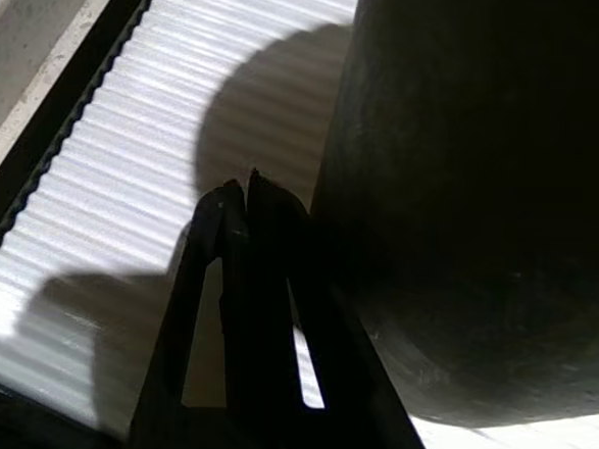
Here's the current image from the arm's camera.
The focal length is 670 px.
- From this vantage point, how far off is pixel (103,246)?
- 132 millimetres
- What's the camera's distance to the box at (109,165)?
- 142 millimetres
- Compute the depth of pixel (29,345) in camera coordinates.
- 119 millimetres
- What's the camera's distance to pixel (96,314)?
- 125 millimetres
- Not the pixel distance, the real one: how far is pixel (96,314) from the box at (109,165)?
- 35 millimetres
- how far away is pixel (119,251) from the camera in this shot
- 132 millimetres
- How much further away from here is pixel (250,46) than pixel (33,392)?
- 47 millimetres
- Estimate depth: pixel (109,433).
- 115 millimetres
